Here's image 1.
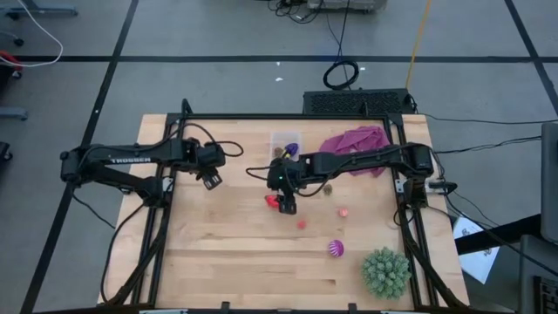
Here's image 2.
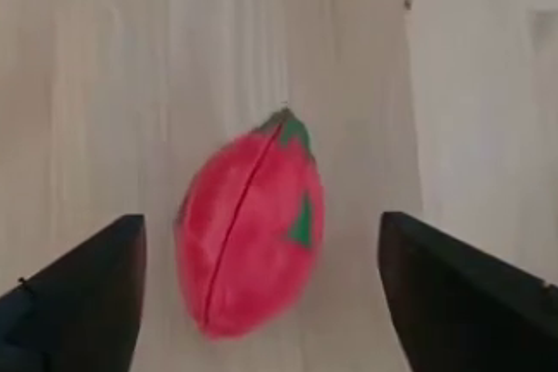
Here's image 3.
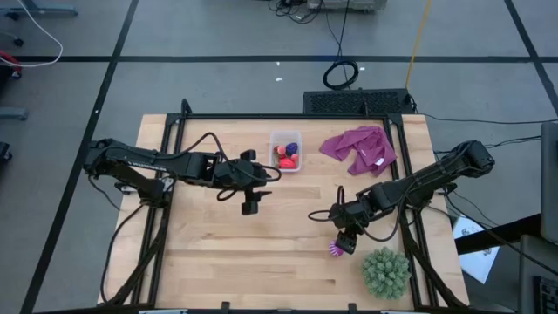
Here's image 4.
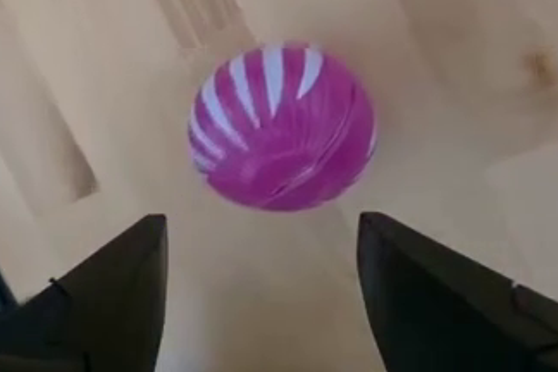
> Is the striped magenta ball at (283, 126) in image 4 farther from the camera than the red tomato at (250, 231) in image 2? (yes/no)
no
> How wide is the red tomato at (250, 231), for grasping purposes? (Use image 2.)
1.8 inches
